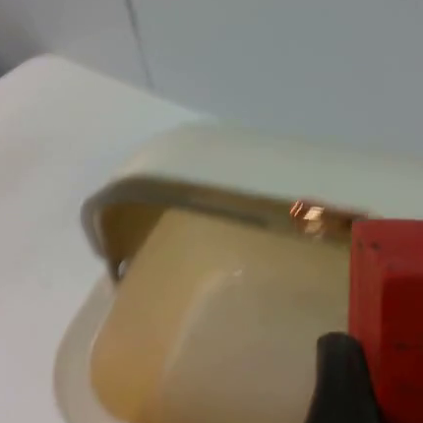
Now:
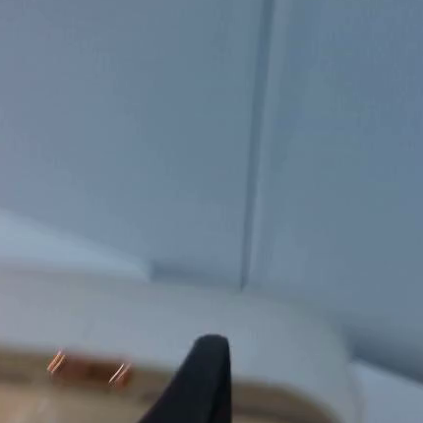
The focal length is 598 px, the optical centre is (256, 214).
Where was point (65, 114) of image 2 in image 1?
[254, 2]
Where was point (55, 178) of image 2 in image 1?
[235, 75]
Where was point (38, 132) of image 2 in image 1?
[224, 24]
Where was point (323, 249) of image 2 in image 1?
out of view
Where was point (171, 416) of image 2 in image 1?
on the gripper
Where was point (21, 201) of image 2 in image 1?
[198, 100]
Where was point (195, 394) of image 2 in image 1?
on the gripper
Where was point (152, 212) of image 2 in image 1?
[334, 114]
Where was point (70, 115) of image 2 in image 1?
[259, 3]
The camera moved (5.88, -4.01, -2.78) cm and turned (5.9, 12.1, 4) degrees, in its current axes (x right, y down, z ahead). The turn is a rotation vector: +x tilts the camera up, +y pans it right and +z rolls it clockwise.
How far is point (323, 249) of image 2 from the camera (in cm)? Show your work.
Match in image 1: out of view, so can't triangulate
Estimated depth ≈ 62.0 cm
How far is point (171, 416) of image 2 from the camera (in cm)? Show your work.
Match in image 1: it moves with the camera, so can't triangulate
Estimated depth ≈ 8.4 cm
